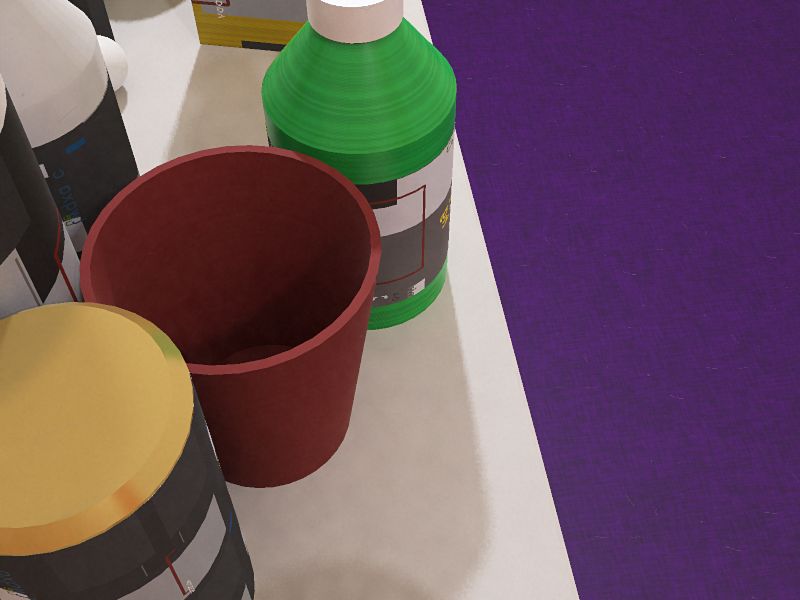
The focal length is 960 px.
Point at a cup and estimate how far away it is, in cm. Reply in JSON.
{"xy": [249, 295], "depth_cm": 35.0}
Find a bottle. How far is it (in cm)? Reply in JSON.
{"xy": [375, 134], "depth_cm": 30.1}
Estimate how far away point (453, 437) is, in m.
0.35
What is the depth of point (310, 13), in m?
0.29
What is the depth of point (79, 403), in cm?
21.6
